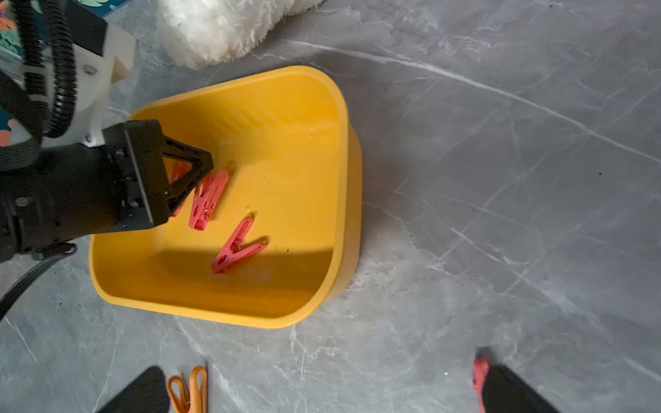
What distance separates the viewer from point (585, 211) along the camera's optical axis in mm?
201

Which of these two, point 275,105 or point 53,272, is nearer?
point 275,105

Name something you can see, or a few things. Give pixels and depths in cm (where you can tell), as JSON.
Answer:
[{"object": "loose red clothespin", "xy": [236, 248], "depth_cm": 28.8}, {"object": "storage box", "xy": [341, 127]}, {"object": "orange clothespin", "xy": [191, 406], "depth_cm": 26.7}]

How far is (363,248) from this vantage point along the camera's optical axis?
24.8 cm

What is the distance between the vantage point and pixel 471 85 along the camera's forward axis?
0.793 feet

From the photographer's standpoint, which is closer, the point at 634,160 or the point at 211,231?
the point at 634,160

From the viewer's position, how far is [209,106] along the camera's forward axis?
270mm

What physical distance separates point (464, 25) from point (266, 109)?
0.543ft

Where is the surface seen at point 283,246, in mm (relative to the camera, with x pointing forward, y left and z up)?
(272, 39, -31)

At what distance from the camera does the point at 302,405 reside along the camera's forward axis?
24.3 centimetres

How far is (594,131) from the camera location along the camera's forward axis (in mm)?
207

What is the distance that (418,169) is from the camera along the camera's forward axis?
24.4cm

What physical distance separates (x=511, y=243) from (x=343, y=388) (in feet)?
0.478

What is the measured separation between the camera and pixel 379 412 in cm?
22.2

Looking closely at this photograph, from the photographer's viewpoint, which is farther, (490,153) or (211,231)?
(211,231)

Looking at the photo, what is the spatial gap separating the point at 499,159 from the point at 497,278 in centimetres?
7.3

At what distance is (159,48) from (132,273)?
0.280 m

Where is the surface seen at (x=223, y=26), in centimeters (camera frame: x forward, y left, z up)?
(20.8, 7.0, 11.1)
